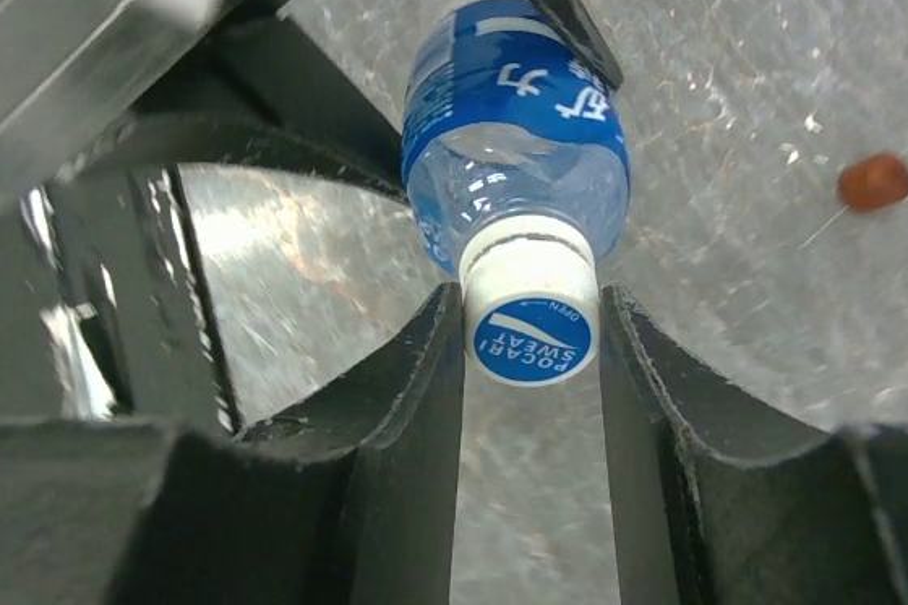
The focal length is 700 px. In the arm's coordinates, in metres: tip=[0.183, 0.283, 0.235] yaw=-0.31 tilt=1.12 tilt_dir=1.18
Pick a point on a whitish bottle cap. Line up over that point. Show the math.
Whitish bottle cap: pixel (531, 315)
Going straight down, the gripper lands at: (534, 296)
Gap right in the image ≈ -0.003 m
Gap up in the image ≈ -0.005 m
Image right, in the arm's axes = (cos(yaw), sin(yaw)) = (cos(-0.31), sin(-0.31)) = (0.952, -0.305)
Image up, in the arm's axes = (-sin(yaw), cos(yaw)) = (0.305, 0.952)
Move = gap right × image right + gap up × image up = -0.003 × (0.952, -0.305) + (-0.005) × (0.305, 0.952) = (-0.004, -0.004) m
New position = tip + move = (0.183, 0.283) + (-0.004, -0.004) = (0.179, 0.279) m
Distance to move = √((-0.004)² + (-0.004)²) = 0.006 m
Lined up already (within 0.02 m)? 0.006 < 0.02, so yes
